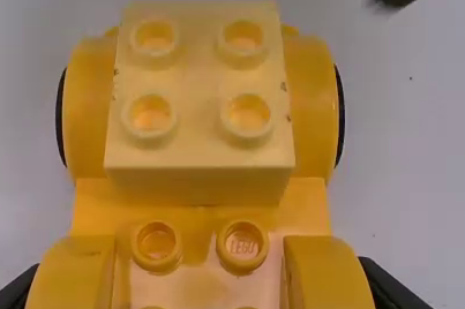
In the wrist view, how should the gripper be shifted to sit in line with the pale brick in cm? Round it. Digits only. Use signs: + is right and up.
[0, 4]

